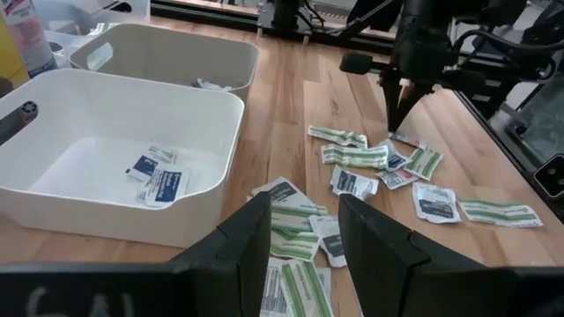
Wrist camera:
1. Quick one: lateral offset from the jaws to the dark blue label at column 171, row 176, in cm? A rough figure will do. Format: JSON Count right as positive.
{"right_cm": -12}
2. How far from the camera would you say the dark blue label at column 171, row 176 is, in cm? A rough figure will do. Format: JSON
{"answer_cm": 29}
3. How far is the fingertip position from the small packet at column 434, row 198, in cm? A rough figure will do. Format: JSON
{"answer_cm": 28}
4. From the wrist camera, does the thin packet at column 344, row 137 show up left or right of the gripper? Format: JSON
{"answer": "right"}
